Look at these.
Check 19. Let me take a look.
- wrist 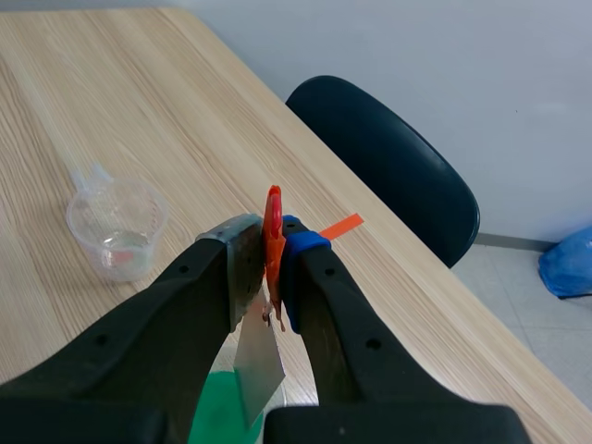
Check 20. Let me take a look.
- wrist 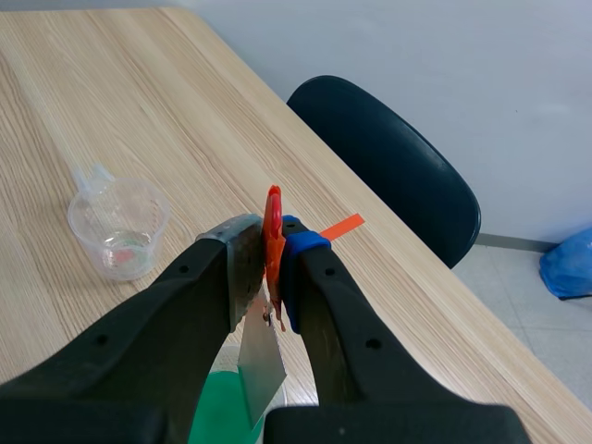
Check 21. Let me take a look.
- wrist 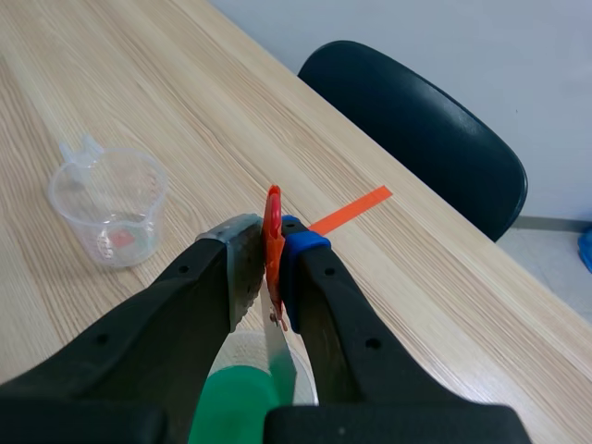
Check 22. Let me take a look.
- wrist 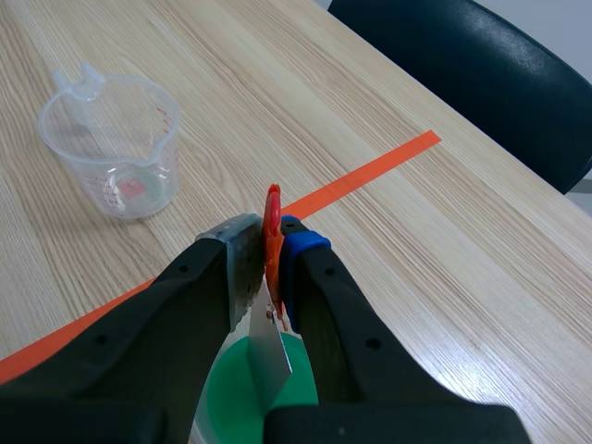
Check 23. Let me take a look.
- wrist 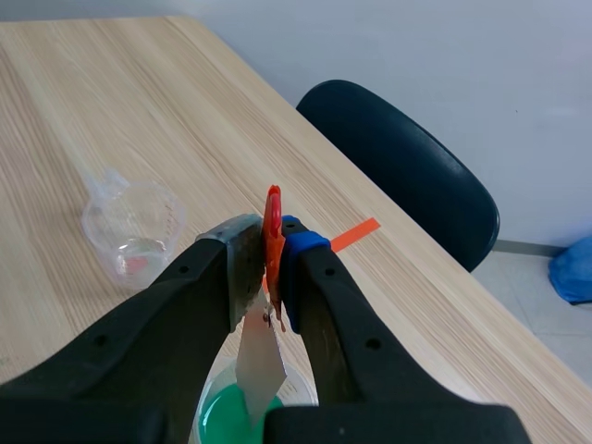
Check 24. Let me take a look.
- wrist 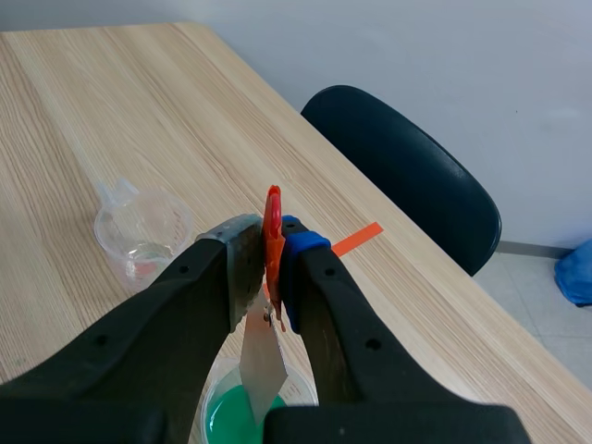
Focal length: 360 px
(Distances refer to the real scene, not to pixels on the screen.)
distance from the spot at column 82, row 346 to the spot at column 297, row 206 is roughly 49.3cm
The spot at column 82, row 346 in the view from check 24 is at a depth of 6.0cm.
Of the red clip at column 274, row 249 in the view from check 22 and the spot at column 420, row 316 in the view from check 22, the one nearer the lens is the red clip at column 274, row 249 in the view from check 22.
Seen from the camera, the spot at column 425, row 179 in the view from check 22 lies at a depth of 38.9cm.
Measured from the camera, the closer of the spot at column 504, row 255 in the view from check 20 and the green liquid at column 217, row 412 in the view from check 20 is the green liquid at column 217, row 412 in the view from check 20.
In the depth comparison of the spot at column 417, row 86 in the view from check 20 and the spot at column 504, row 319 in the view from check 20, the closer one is the spot at column 417, row 86 in the view from check 20.
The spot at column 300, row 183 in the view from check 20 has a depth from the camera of 58.0cm.
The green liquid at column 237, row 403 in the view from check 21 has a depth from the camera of 28.1cm.
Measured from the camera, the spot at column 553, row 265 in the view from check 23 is 168.4cm away.
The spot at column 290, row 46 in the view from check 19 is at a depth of 89.9cm.
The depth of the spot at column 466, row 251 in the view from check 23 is 56.0cm.
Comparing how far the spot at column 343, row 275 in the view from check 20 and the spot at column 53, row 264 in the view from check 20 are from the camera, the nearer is the spot at column 343, row 275 in the view from check 20.
